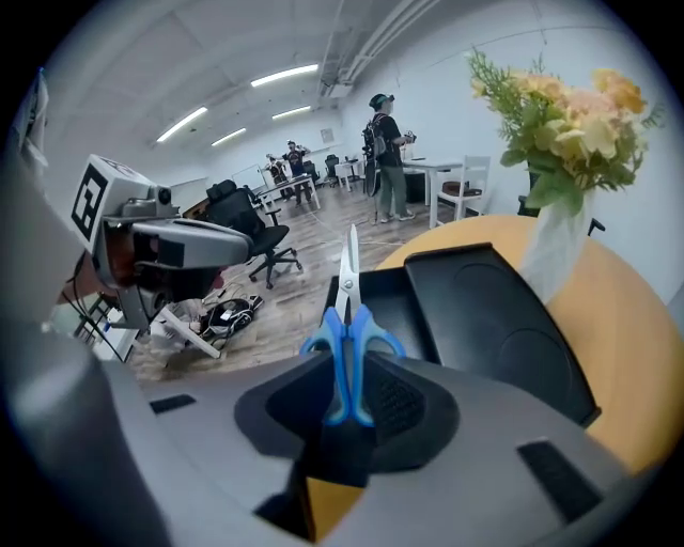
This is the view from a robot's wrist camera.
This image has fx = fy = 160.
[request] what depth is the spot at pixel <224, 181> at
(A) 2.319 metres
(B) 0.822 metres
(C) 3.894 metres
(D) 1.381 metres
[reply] D
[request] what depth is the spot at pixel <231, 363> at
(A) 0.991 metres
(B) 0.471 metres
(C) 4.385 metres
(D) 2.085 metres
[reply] A
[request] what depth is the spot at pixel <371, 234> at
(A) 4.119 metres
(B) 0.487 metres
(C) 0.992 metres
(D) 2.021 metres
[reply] D
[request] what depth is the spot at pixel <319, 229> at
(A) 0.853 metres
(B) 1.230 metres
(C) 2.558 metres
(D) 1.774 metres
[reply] C
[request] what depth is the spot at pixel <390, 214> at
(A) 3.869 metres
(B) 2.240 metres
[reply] B
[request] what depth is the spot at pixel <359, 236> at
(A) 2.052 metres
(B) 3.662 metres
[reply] A
